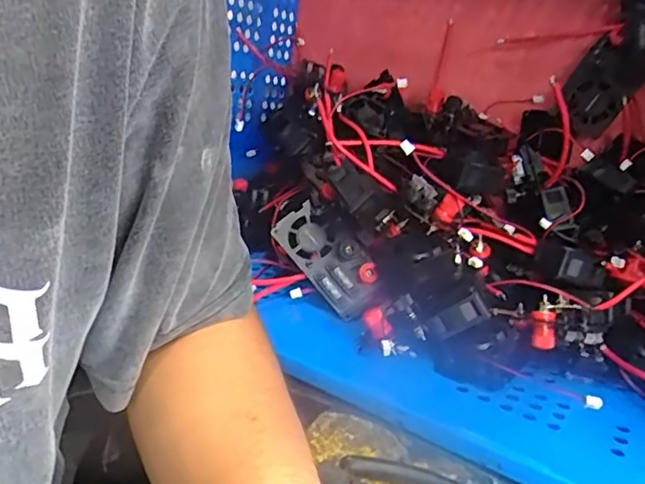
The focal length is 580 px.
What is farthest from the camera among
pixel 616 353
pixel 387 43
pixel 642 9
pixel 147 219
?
pixel 387 43

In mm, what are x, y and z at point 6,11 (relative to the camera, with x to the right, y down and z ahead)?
(-100, -73, 182)

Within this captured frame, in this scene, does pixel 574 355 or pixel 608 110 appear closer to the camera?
pixel 574 355

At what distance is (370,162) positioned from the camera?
1.511 feet

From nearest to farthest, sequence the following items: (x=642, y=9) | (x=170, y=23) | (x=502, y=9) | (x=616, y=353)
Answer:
(x=170, y=23) < (x=616, y=353) < (x=642, y=9) < (x=502, y=9)

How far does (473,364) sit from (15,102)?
12.33 inches

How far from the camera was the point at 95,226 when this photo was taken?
0.233 m

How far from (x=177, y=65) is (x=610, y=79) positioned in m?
0.433

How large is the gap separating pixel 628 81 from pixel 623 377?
0.253 m

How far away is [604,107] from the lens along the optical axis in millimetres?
517

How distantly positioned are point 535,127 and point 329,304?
0.857ft

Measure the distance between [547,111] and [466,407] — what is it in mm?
298

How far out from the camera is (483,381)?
38.3 centimetres

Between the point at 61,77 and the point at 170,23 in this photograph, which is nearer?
the point at 61,77

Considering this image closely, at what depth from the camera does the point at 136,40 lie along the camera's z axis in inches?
8.11

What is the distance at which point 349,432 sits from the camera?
350mm

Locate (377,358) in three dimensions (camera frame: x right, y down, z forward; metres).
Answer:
(0.038, 0.081, 0.401)

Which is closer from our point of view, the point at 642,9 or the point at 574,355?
the point at 574,355

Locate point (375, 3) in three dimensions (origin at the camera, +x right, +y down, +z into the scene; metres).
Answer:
(0.057, -0.259, 0.624)

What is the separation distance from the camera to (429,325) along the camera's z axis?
40.0cm

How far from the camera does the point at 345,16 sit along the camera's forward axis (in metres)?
0.653

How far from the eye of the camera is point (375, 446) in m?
0.343

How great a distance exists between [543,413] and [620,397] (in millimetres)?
69
